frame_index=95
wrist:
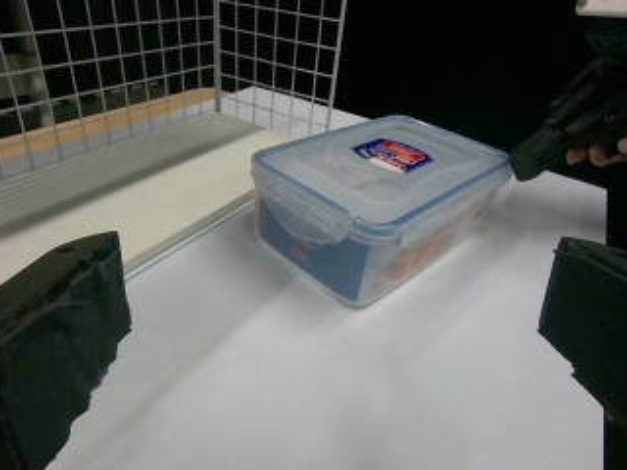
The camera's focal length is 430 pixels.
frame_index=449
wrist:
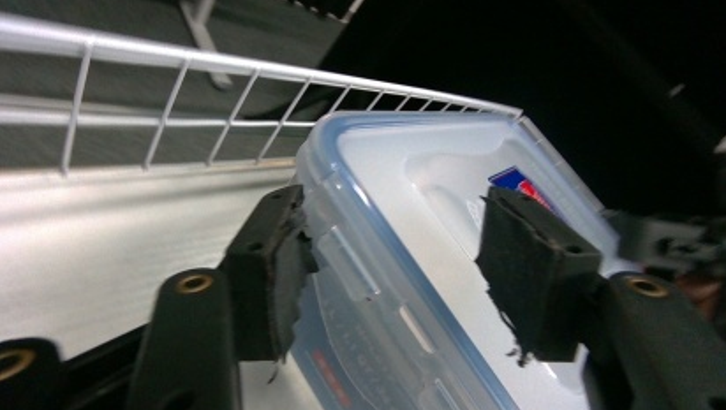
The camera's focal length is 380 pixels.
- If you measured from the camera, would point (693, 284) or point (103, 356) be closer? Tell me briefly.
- The closer one is point (103, 356).
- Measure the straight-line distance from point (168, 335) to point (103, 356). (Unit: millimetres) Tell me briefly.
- Best guess: 15 mm.
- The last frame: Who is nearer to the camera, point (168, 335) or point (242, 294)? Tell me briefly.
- Point (168, 335) is the nearer one.
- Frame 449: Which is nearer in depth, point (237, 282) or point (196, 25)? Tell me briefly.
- Point (237, 282) is the nearer one.
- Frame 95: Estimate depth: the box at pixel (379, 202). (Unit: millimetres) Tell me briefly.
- Somewhere near 261 mm.
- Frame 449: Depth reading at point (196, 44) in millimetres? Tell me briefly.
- About 1509 mm.
